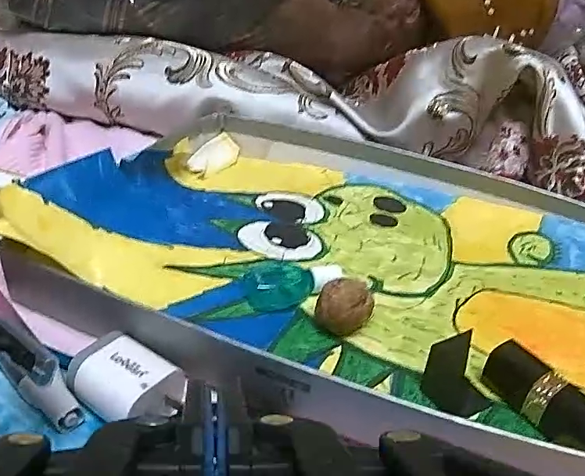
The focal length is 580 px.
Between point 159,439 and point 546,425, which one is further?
point 546,425

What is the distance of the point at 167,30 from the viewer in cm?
53.7

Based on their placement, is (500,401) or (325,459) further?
(500,401)

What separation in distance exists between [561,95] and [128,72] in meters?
0.391

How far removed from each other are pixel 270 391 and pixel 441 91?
322mm

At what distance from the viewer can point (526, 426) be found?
26.3cm

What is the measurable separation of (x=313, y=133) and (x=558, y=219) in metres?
0.213

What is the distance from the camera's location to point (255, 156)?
1.592 feet

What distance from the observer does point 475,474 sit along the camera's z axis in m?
0.079

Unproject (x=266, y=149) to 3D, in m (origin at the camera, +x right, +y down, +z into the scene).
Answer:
(-0.021, -0.074, 0.489)

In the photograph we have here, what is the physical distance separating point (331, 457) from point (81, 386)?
0.568ft

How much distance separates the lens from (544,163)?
48.2cm

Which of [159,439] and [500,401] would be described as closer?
[159,439]

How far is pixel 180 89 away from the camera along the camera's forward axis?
500 millimetres

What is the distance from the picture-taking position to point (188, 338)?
0.835ft

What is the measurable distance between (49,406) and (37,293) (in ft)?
0.293

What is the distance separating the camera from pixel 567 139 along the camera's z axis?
46.6cm

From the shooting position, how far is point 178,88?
50.1cm

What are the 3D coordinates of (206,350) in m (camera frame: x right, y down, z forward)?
(-0.038, 0.050, 0.253)

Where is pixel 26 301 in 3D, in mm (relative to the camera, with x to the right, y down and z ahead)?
(-149, 35, 301)

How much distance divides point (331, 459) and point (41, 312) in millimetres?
257
